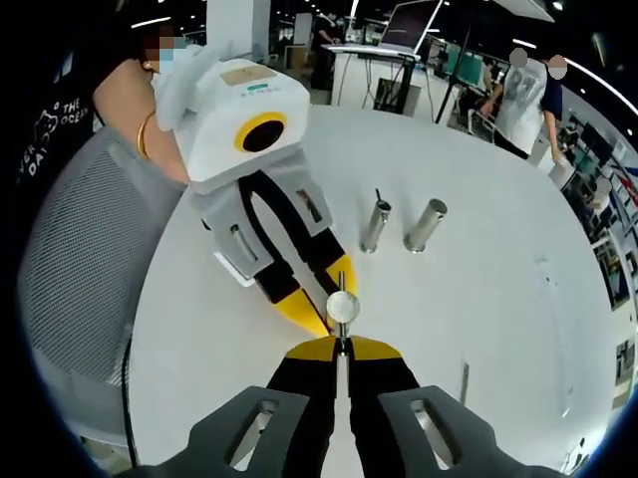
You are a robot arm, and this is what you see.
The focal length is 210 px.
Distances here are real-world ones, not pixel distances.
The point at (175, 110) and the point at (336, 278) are 0.144 m apart.
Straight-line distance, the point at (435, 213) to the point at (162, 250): 0.302 m.
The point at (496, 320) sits 0.181 m from the camera.
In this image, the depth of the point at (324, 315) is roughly 0.179 m.
